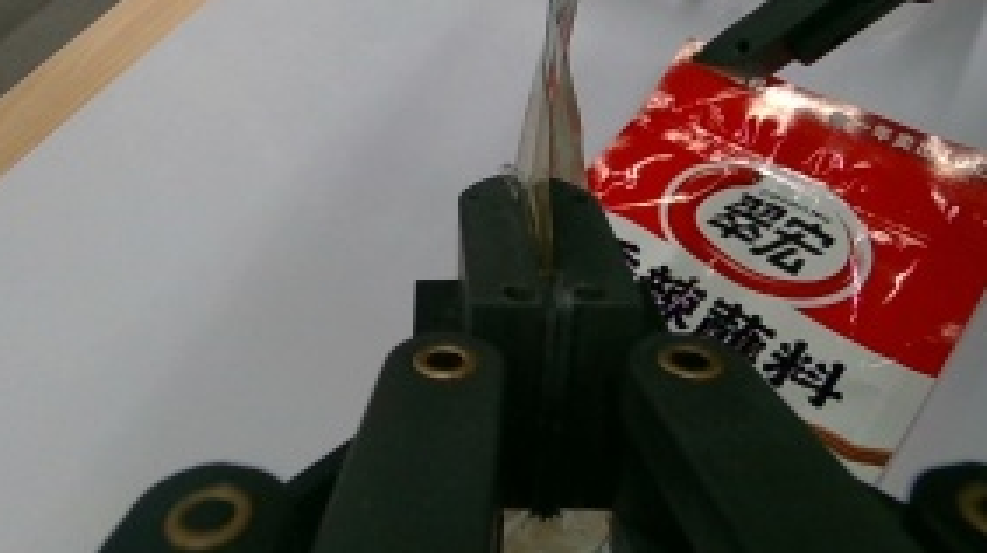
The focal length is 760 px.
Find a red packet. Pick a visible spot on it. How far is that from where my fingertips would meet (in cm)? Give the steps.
Where the fingertips would meet: at (510, 246), depth ≈ 11.4 cm
Red packet: at (817, 225), depth ≈ 31.2 cm
Ahead = object depth − fingertip depth = 31.2 − 11.4 = 19.8 cm
Right of the fingertips ≈ 14.3 cm
Down from the fingertips ≈ 0.5 cm
Total distance = √(ahead² + right² + down²) = √(19.8² + 14.3² + 0.5²) = 24.4 cm
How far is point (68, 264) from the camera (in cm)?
36.6
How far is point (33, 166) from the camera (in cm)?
41.0
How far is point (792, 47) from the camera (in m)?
0.171
